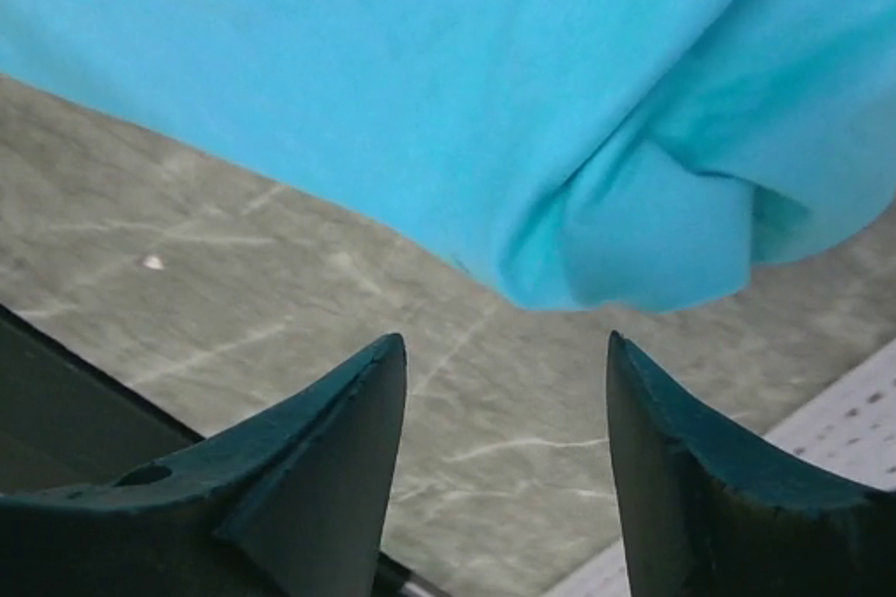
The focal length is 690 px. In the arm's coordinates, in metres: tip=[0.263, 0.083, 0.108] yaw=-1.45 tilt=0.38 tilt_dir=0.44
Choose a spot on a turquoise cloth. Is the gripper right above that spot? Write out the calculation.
Turquoise cloth: at (612, 75)
Where the gripper would land: (543, 202)
Offset right in the image ≈ 0.019 m
Offset up in the image ≈ 0.038 m
Image right, in the arm's axes = (cos(yaw), sin(yaw)) = (cos(-1.45), sin(-1.45)) = (0.121, -0.993)
Image up, in the arm's axes = (-sin(yaw), cos(yaw)) = (0.993, 0.121)
Move = offset right * image right + offset up * image up = 0.019 * (0.121, -0.993) + 0.038 * (0.993, 0.121) = (0.040, -0.014) m
New position = tip + move = (0.263, 0.083) + (0.040, -0.014) = (0.303, 0.069) m
Distance to move = sqrt(0.040^2 + (-0.014)^2) = 0.042 m
Lined up (within 0.02 m)? 0.042 >= 0.02, so no
